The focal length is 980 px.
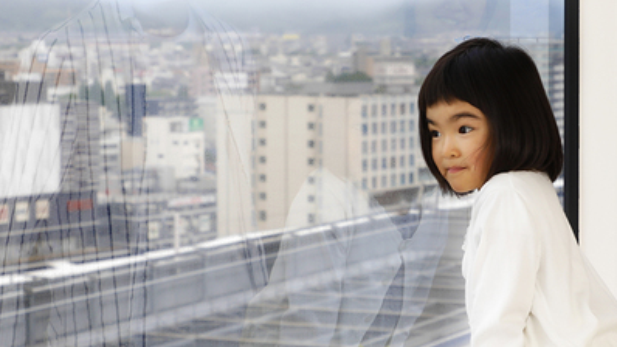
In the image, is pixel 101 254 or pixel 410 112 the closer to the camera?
pixel 101 254

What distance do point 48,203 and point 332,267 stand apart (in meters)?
0.52

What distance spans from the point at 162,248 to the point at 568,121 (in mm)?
1015

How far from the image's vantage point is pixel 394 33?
1.60 m

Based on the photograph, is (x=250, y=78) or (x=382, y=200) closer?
(x=250, y=78)

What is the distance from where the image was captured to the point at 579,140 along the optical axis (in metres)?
1.97

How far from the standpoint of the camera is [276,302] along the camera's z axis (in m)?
1.45

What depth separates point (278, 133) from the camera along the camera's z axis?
4.63ft

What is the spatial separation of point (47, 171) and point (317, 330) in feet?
1.75

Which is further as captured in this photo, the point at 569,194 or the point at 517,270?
the point at 569,194

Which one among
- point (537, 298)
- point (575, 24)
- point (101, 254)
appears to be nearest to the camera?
point (101, 254)

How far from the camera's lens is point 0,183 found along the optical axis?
3.65 feet

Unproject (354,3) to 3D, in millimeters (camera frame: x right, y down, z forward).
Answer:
(72, -263, 1524)

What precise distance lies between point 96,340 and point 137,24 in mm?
381

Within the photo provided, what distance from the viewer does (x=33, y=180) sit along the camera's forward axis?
114cm

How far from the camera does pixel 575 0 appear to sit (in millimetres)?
1960

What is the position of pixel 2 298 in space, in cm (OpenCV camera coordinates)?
(-32, 13, 112)

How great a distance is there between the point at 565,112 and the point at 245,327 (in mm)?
904

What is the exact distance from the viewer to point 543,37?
1936 mm

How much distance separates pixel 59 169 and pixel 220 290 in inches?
11.8

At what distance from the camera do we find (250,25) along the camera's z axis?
1.35 meters

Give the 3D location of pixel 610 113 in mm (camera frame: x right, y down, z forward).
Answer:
(607, -121, 1910)

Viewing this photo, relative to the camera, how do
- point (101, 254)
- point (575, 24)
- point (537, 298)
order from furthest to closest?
point (575, 24)
point (537, 298)
point (101, 254)
